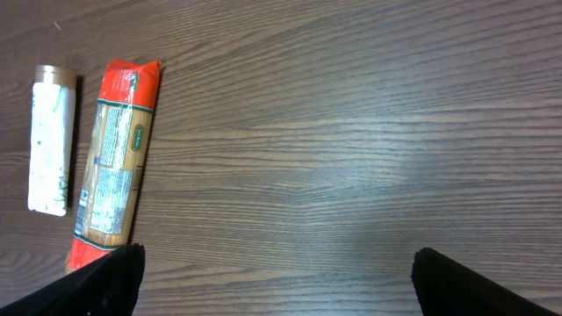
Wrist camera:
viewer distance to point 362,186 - 29.6 cm
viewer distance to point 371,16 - 30.9 cm
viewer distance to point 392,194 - 28.6 cm
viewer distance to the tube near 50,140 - 40.3 cm
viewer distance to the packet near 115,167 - 35.9 cm
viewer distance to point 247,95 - 34.7 cm
